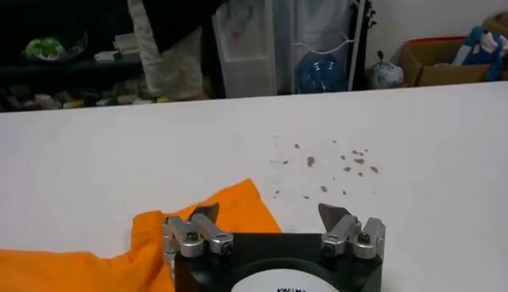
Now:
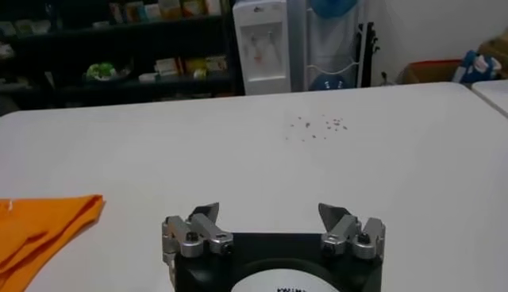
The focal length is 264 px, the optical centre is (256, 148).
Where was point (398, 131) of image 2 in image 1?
[468, 181]
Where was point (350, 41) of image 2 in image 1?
[343, 13]
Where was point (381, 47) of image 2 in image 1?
[377, 21]
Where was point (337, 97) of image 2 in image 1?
[353, 106]
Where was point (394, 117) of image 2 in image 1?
[454, 151]
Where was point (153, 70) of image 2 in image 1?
[112, 47]
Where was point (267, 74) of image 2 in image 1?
[247, 54]
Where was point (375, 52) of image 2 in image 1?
[370, 28]
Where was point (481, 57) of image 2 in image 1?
[489, 35]
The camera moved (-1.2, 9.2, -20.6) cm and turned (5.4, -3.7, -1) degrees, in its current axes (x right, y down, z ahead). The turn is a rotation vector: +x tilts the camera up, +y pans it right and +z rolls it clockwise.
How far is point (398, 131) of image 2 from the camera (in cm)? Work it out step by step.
In image 1: (468, 181)
Lens distortion: small
Without the rotation = (468, 181) rotated by (-5.4, 3.7, 1) degrees = (501, 213)
Shift in x = 501 - 398 = 103 px
Pixels from centre = 501 - 256 = 245 px
Depth = (focal length * move right - pixels from centre * move ahead) / shift = (264 * (-1.2) - 245 * (-20.6)) / 103 = (-316.8 - (-5047)) / 103 = 4730.2 / 103 = 45.9 cm
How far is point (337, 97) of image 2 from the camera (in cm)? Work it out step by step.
In image 1: (353, 106)
Lens distortion: small
Without the rotation = (353, 106) rotated by (-5.4, 3.7, 1) degrees = (372, 132)
Shift in x = 372 - 337 = 35 px
Pixels from centre = 372 - 256 = 116 px
Depth = (focal length * move right - pixels from centre * move ahead) / shift = (264 * (-1.2) - 116 * (-20.6)) / 35 = (-316.8 - (-2389.6)) / 35 = 2072.8 / 35 = 59.2 cm
